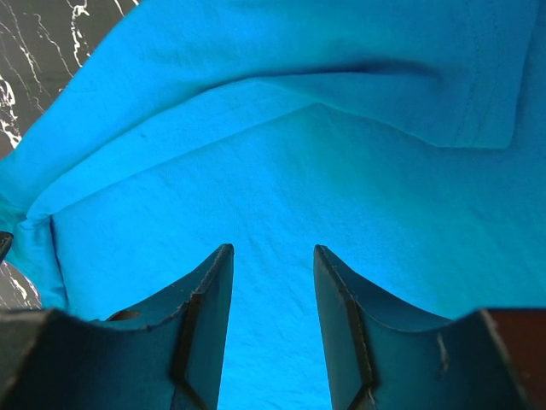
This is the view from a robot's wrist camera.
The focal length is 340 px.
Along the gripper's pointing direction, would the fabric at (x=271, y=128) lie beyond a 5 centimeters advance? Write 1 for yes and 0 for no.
1
